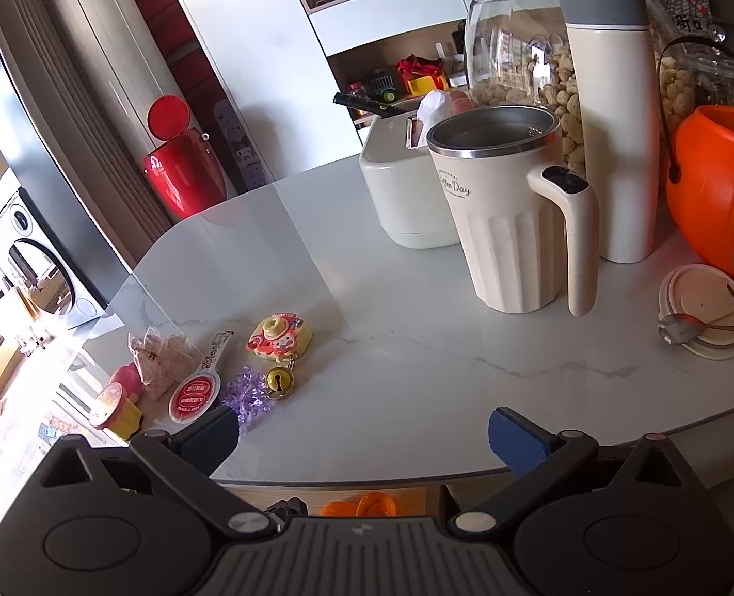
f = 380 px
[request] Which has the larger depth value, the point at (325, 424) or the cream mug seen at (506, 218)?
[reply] The point at (325, 424).
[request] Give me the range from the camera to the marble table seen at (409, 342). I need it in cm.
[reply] About 30.3 centimetres.
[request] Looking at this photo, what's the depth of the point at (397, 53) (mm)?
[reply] About 1391 millimetres.
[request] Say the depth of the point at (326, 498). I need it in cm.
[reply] About 22.9 centimetres.
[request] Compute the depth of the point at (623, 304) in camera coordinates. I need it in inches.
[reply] About 9.7 inches.
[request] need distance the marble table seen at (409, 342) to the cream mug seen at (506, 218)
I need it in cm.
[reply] About 13.8 centimetres.
